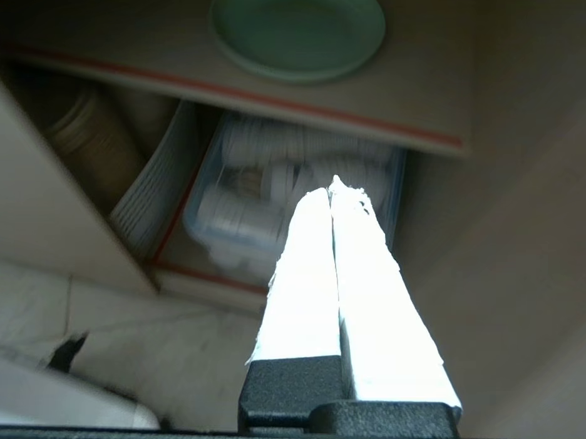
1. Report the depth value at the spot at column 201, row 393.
0.739 meters
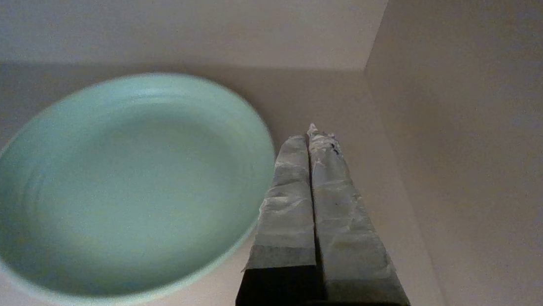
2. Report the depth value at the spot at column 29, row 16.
0.316 meters
